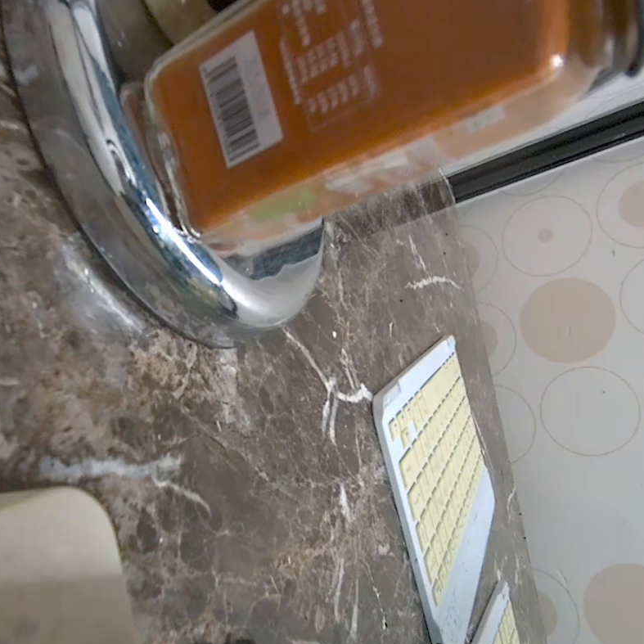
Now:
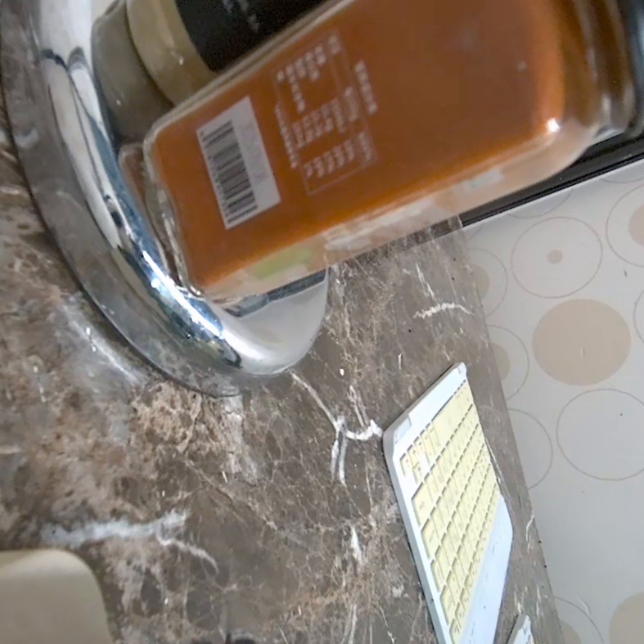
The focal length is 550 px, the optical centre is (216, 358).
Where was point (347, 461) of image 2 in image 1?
[337, 422]
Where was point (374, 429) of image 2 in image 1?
[364, 392]
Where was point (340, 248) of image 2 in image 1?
[340, 189]
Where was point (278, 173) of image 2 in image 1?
[281, 109]
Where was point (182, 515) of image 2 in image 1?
[178, 459]
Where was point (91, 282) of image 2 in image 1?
[89, 224]
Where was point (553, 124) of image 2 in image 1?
[557, 59]
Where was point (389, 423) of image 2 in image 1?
[379, 388]
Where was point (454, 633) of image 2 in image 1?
[437, 593]
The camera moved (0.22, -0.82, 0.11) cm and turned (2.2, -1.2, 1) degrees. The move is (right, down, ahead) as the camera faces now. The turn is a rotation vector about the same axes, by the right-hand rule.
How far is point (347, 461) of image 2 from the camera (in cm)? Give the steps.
In image 1: (337, 422)
Lens distortion: small
With the camera's turn undone = (337, 422) rotated by (-2.2, 1.2, -1) degrees = (351, 442)
Parallax in y = 442 − 461 = -19 px
Pixels from centre = 442 − 358 = 84 px
Depth = (focal length × move down − pixels from centre × move ahead) ÷ parallax = (550 × (-0.82) − 84 × 0.11) ÷ (-19) = (-451 − 9.24) ÷ (-19) = -460.24 ÷ (-19) = 24.2 cm
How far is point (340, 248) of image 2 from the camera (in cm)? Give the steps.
In image 1: (340, 189)
Lens distortion: small, but non-square pixels can throw off triangulation
Depth ≈ 12.1 cm
